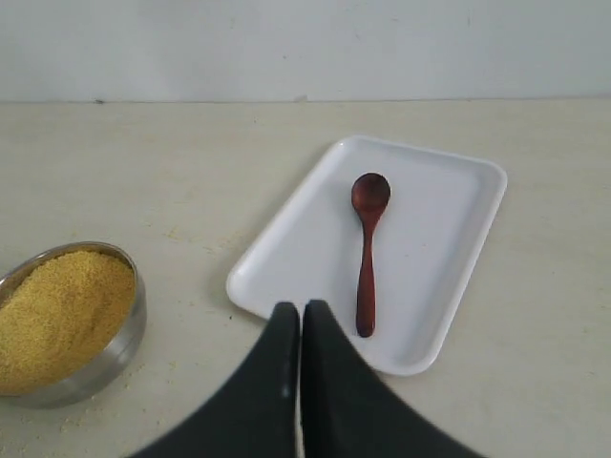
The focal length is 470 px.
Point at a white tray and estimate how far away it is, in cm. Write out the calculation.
Location: (433, 226)
Edges: (285, 204), (468, 280)
Apparent span = sqrt((468 - 285)**2 + (280 - 204)**2) = 198 px
True span ~ 19.4 cm
Distance from the camera = focal length * true span / apparent span = 470 * 19.4 / 198 = 46.1 cm
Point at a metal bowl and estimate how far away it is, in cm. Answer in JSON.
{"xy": [105, 367], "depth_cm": 34.4}
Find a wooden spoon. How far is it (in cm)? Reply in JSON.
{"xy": [372, 188], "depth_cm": 48.0}
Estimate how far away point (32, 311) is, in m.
0.398
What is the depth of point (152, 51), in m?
0.642
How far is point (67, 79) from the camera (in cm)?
71.5
